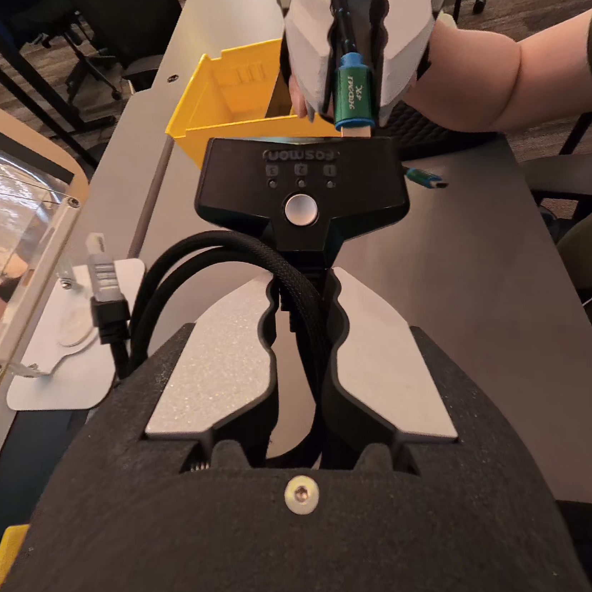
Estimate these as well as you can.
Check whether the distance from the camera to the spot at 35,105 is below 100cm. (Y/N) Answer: N
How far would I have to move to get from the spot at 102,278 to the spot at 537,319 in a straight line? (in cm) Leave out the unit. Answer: 38.4
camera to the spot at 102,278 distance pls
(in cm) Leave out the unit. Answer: 14.7
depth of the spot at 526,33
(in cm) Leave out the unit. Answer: 151.7
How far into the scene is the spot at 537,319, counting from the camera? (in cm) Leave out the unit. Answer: 29.6
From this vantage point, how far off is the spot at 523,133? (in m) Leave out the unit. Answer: 1.256
